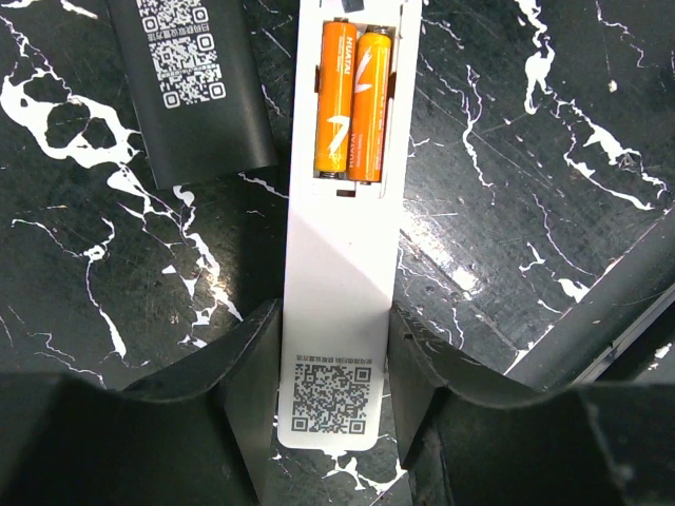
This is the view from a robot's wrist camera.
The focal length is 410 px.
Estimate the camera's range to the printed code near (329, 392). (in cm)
The depth is 13.5 centimeters.
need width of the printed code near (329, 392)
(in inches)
Best guess: 1.0 inches.
